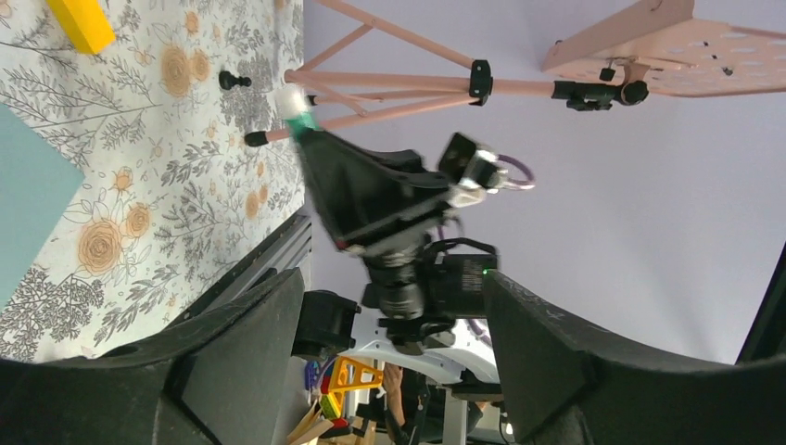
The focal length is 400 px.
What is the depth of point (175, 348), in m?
0.074
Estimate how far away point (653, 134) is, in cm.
72.8
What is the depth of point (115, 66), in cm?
29.5
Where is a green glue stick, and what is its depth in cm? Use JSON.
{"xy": [293, 104], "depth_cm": 24.5}
